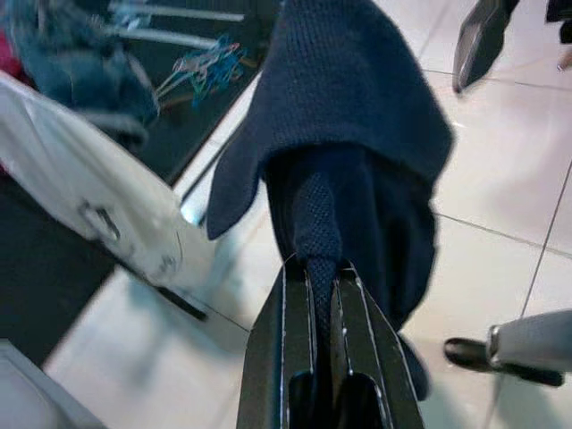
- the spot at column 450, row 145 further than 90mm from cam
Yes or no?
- yes
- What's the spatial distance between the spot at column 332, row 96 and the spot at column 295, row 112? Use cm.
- roughly 1.2cm
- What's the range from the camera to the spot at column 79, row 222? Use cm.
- roughly 73.4cm
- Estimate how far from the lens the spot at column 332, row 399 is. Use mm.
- roughly 71mm
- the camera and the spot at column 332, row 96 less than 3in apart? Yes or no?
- no
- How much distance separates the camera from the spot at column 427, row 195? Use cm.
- roughly 15.5cm
